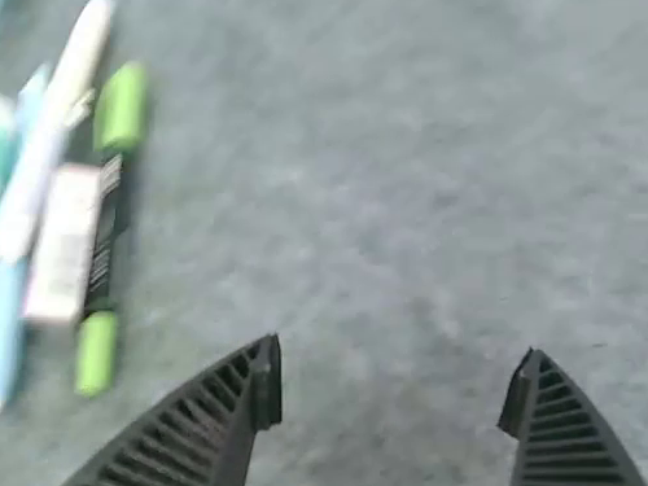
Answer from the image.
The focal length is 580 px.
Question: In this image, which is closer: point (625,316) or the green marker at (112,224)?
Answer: the green marker at (112,224)

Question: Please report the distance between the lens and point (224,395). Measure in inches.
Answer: 4.3 in

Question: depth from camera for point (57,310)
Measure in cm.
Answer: 20.8 cm

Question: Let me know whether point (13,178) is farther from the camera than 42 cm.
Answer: no

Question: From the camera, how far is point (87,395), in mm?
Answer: 198 mm

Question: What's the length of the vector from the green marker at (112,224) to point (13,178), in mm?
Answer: 39 mm

